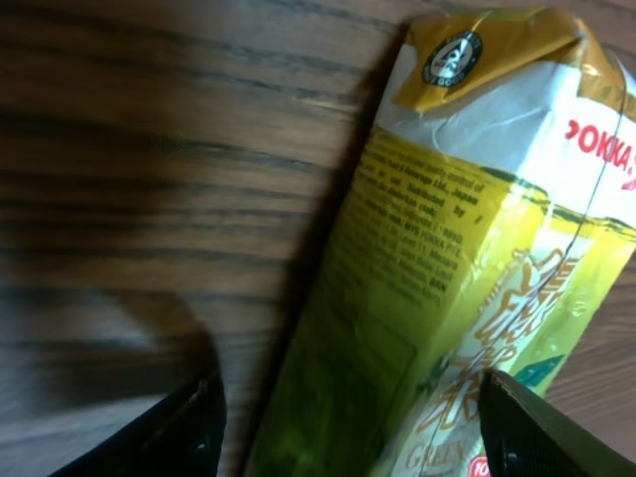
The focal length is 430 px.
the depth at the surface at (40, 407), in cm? 9.0 centimetres
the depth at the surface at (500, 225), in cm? 6.5 centimetres
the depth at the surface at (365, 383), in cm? 8.1 centimetres
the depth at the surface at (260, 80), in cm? 8.1 centimetres
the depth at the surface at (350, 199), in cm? 9.1 centimetres
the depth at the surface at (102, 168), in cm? 7.7 centimetres
